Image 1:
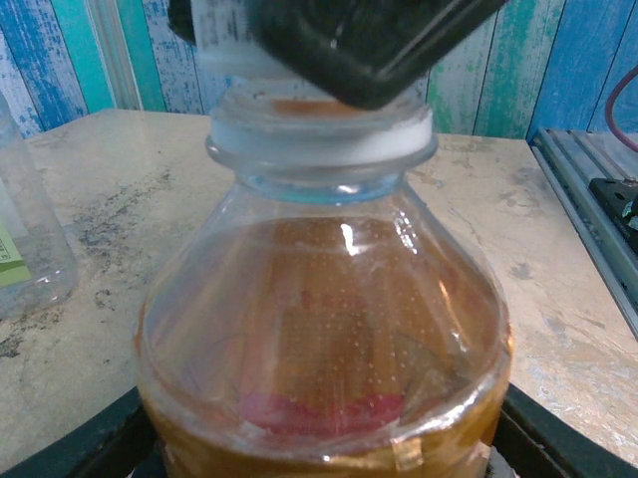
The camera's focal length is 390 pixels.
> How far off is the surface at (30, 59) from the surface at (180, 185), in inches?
about 14.8 inches
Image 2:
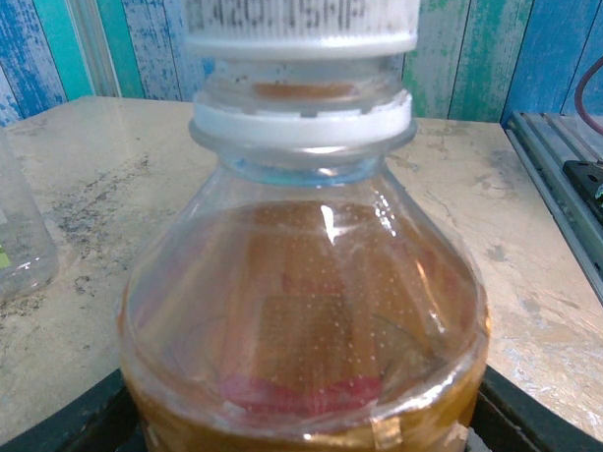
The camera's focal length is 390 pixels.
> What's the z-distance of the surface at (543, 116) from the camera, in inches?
about 22.8 inches
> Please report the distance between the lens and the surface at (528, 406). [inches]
about 2.5 inches
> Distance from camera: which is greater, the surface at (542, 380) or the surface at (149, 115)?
the surface at (149, 115)
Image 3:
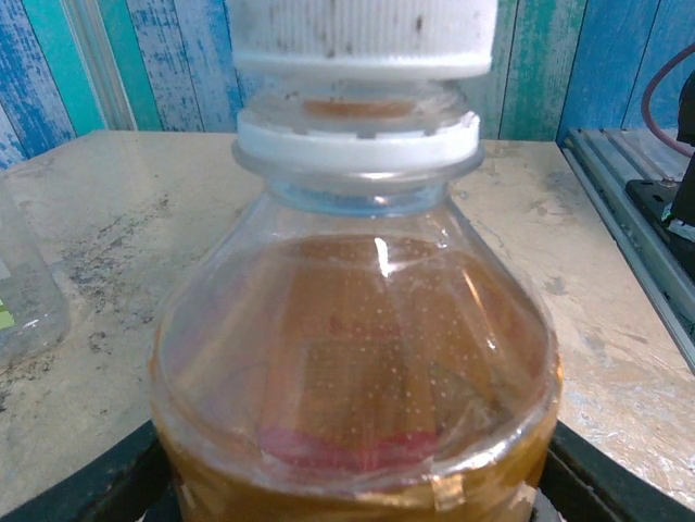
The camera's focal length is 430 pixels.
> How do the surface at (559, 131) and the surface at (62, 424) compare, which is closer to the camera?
the surface at (62, 424)
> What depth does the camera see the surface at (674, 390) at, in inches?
about 8.7 inches
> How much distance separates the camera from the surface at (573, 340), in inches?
about 10.0 inches
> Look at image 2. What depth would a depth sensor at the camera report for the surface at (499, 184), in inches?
about 15.6 inches
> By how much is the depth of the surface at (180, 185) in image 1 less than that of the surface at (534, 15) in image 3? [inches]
4.2 inches
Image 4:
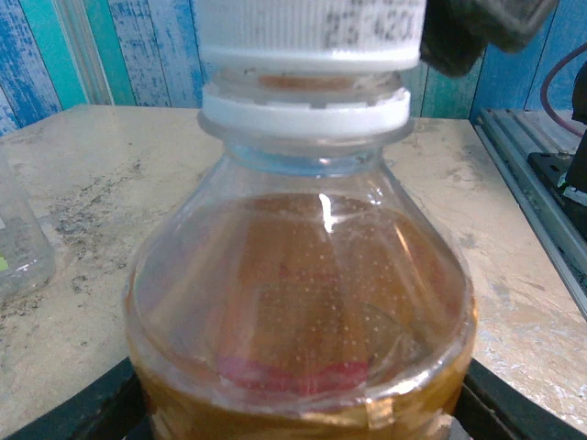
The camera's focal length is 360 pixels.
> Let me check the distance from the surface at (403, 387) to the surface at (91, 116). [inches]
about 28.2 inches
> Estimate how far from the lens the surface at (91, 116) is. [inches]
about 24.5 inches
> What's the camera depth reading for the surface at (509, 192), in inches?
about 14.5 inches
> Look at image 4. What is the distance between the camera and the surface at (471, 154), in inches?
about 17.7 inches
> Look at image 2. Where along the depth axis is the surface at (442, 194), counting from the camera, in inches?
about 15.0 inches
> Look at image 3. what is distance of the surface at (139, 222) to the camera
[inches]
about 16.2 inches
